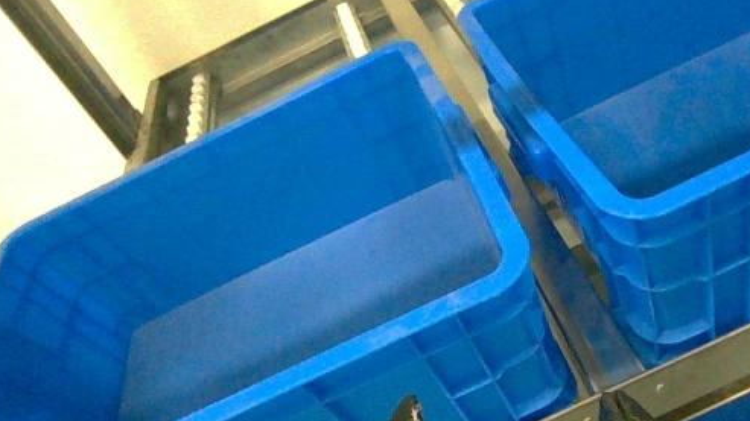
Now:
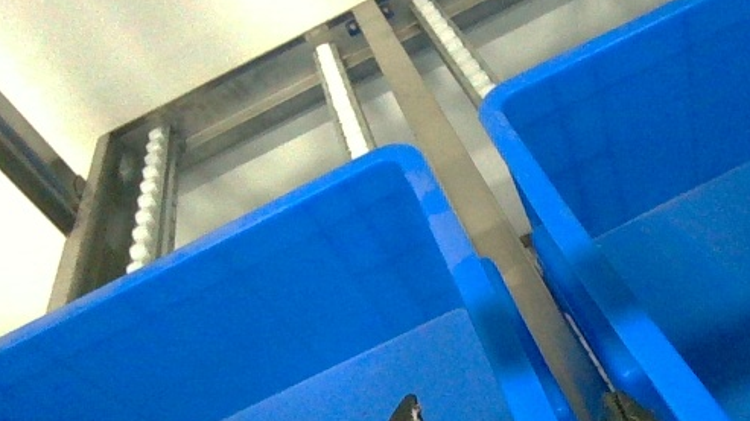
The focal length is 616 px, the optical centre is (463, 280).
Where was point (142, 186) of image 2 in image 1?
[189, 118]
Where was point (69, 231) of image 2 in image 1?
[130, 153]
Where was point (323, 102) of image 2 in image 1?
[342, 54]
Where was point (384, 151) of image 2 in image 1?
[391, 46]
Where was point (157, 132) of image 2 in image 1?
[200, 78]
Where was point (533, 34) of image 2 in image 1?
hidden
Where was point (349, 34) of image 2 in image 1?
out of view
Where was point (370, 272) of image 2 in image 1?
[380, 142]
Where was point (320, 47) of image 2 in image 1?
[339, 6]
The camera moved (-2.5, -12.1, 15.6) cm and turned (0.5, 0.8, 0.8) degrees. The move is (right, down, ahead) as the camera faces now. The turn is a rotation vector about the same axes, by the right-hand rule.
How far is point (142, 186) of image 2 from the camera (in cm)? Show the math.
In image 1: (189, 118)
Lens distortion: small
Corrected for the turn = (189, 118) rotated by (-0.5, -0.8, -0.8) degrees = (177, 127)
Parallax in y = 127 - 186 = -59 px
Pixels from centre = 127 - 280 = -153 px
Depth = (focal length × move down - pixels from centre × move ahead) / parallax = (616 × (-12.1) - (-153) × 15.6) / (-59) = (-7453.6 - (-2386.8)) / (-59) = -5066.8 / (-59) = 85.9 cm
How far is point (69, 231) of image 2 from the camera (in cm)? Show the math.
In image 1: (130, 153)
Lens distortion: small
Corrected for the turn = (130, 153) rotated by (-0.5, -0.8, -0.8) degrees = (118, 162)
Parallax in y = 162 - 231 = -69 px
Pixels from centre = 162 - 280 = -118 px
Depth = (focal length × move down - pixels from centre × move ahead) / parallax = (616 × (-12.1) - (-118) × 15.6) / (-69) = (-7453.6 - (-1840.8)) / (-69) = -5612.8 / (-69) = 81.3 cm
